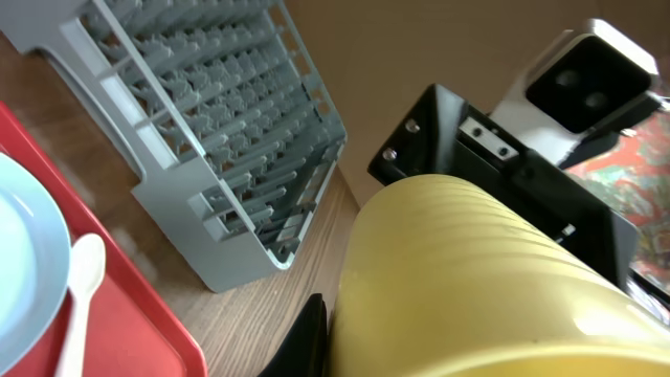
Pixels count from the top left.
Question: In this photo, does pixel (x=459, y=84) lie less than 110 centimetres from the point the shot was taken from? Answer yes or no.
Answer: Yes

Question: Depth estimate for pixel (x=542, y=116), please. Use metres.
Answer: 0.191

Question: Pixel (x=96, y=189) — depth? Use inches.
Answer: 13.0

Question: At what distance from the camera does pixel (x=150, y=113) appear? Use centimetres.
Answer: 32.8

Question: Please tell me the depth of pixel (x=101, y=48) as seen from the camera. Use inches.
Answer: 12.0

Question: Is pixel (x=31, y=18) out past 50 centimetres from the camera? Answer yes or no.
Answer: No

